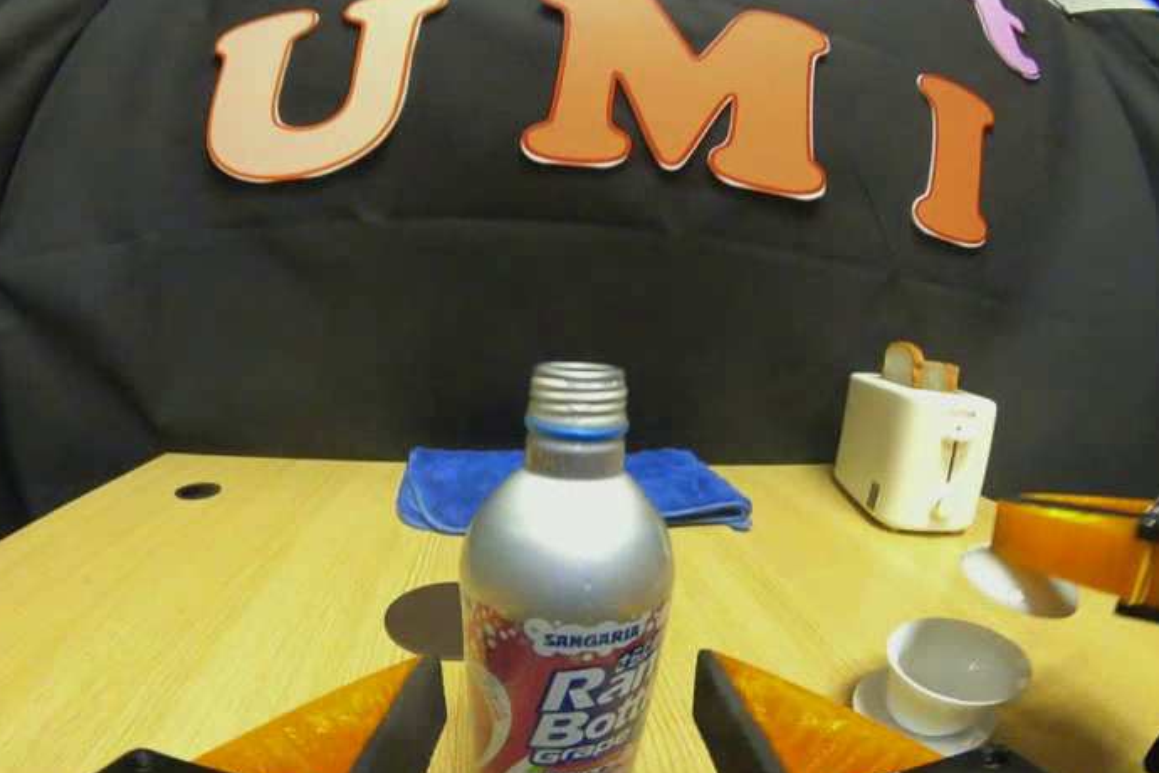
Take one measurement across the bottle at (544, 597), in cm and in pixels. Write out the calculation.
Actual size: about 5.2 cm
Edges: (462, 597), (669, 597)
Size in the image = 669 - 462 = 207 px
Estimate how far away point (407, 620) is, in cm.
29.1
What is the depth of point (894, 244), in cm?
52.5
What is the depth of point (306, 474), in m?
0.522
